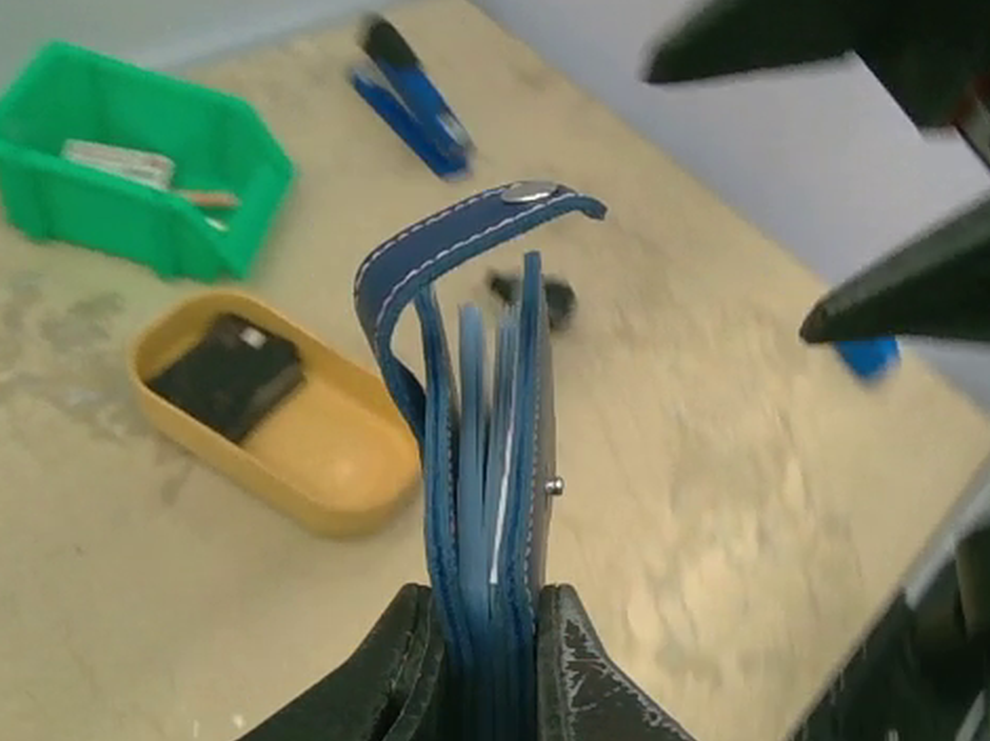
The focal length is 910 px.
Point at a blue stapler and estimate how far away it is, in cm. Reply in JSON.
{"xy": [392, 85], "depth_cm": 77.4}
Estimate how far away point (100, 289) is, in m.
0.614
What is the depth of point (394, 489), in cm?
58.5
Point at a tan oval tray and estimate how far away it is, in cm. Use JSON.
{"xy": [325, 462], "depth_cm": 58.2}
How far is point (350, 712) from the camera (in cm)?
8.8
